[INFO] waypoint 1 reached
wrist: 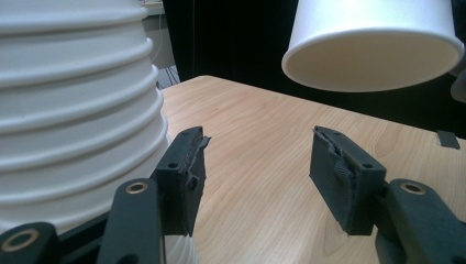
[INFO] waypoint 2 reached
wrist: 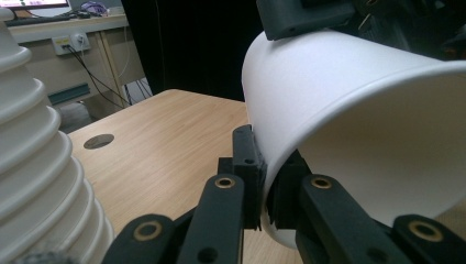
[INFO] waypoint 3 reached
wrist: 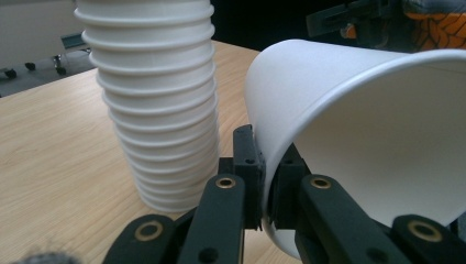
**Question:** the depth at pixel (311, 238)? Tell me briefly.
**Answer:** Pixel (311, 238) sits 7.0 centimetres from the camera.

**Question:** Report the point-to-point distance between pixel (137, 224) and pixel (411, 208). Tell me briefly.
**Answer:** The distance from pixel (137, 224) to pixel (411, 208) is 14.4 centimetres.

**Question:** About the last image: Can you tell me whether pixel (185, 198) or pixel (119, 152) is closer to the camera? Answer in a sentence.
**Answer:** Of pixel (185, 198) and pixel (119, 152), the camera is closer to pixel (185, 198).

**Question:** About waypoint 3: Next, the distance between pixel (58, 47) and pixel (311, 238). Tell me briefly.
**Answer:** Pixel (58, 47) and pixel (311, 238) sit about 162.2 centimetres from each other.

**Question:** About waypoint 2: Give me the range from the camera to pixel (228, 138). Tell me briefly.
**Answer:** The depth at pixel (228, 138) is 38.5 centimetres.

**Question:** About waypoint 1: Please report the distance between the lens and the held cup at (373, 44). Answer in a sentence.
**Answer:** From the lens, the held cup at (373, 44) is about 12.4 centimetres away.

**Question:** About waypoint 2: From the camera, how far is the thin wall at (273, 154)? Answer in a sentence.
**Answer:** Seen from the camera, the thin wall at (273, 154) lies at a depth of 7.9 centimetres.

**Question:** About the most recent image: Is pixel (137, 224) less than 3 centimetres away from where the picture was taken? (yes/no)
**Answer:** No

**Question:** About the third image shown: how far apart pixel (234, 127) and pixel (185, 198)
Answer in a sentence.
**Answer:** Measured in 3D, the distance from pixel (234, 127) to pixel (185, 198) is 14.5 centimetres.

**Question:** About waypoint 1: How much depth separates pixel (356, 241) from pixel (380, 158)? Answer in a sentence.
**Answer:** Behind pixel (356, 241), at a greater camera distance, sits pixel (380, 158), by 10.2 centimetres.

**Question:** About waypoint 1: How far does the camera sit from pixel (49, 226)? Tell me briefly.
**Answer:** Pixel (49, 226) sits 5.5 centimetres from the camera.

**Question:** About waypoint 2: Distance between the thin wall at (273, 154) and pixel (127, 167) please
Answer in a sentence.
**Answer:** The 3D distance between the thin wall at (273, 154) and pixel (127, 167) comes to 31.1 centimetres.

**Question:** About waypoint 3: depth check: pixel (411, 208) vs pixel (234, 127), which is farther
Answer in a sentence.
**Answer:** Between pixel (411, 208) and pixel (234, 127), the greater distance from the camera belongs to pixel (234, 127).

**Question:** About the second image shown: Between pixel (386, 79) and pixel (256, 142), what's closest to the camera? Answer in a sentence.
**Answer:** Of pixel (386, 79) and pixel (256, 142), the camera is closer to pixel (386, 79).

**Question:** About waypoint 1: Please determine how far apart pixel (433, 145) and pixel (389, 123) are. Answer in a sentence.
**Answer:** Taking depth into account, pixel (433, 145) and pixel (389, 123) are 6.9 centimetres apart.

